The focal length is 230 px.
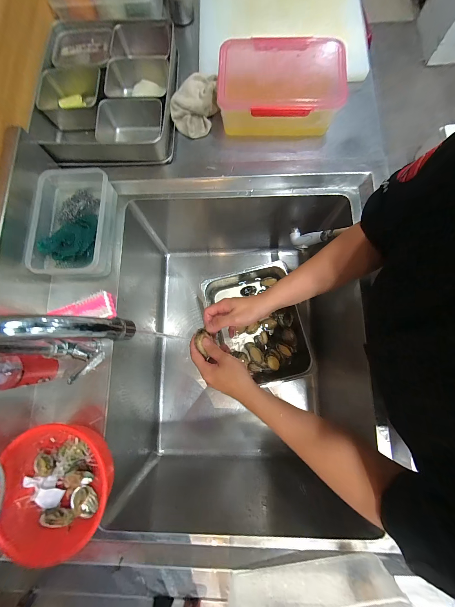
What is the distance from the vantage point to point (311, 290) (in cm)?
39.9

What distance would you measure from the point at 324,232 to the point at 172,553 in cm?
68.7

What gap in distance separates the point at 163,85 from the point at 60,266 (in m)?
0.51

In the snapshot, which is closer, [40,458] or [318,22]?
[40,458]

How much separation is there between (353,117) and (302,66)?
0.16m

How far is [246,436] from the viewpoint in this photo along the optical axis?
2.295 ft

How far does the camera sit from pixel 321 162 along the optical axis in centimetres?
51.4

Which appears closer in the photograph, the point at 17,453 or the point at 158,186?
the point at 17,453

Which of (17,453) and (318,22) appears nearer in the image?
(17,453)

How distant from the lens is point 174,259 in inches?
31.96

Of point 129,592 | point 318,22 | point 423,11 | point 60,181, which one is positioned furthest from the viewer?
point 423,11

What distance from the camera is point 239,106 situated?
1.539 feet

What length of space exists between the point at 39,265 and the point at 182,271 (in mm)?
413

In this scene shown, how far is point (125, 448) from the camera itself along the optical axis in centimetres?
64.5

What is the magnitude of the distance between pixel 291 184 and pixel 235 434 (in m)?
0.70

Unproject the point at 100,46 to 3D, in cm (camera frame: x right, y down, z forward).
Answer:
(-29.6, -59.7, 53.6)

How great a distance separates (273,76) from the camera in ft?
1.58

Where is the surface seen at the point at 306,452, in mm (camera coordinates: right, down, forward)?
(109, 205, 317)

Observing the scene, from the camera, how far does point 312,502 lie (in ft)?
1.58

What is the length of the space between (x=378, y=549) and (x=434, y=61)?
2497 millimetres

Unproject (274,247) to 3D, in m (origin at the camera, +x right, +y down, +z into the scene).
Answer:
(0.158, -0.192, 0.786)

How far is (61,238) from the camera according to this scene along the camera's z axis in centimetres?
45.3

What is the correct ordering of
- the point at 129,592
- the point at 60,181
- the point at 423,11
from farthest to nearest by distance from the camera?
the point at 423,11 → the point at 60,181 → the point at 129,592
